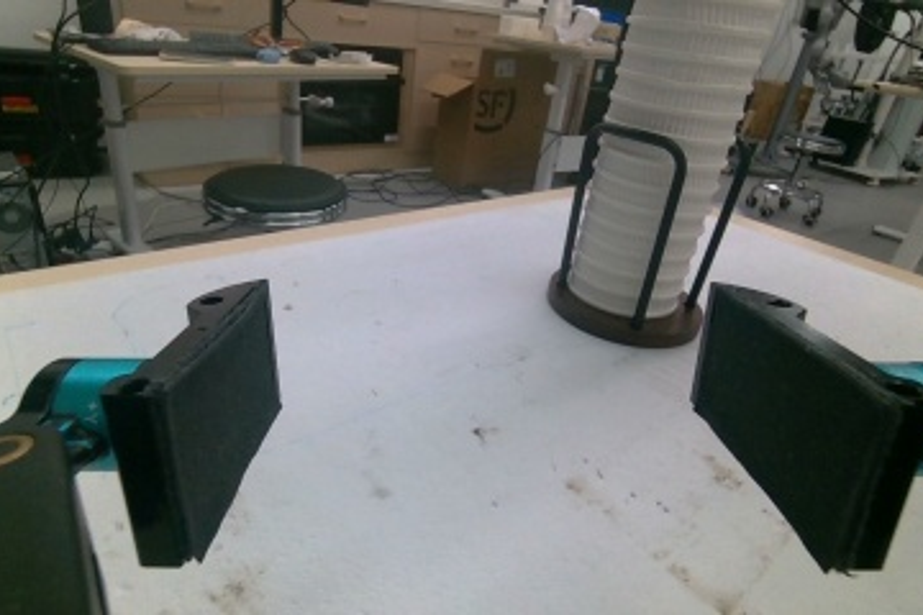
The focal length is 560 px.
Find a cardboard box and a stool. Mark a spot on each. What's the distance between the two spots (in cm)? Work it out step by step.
Cardboard box: pixel (493, 106), depth ~ 256.9 cm
Stool: pixel (267, 196), depth ~ 117.5 cm
Difference across the image ~ 93.0 cm
Depth difference = 256.9 - 117.5 = 139.4 cm
Distance = sqrt(difference across the image**2 + depth difference**2) = sqrt(93.0**2 + 139.4**2) = 167.6 cm
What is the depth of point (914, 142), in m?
3.665
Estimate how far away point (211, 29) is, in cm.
212.9
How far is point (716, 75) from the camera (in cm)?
29.7
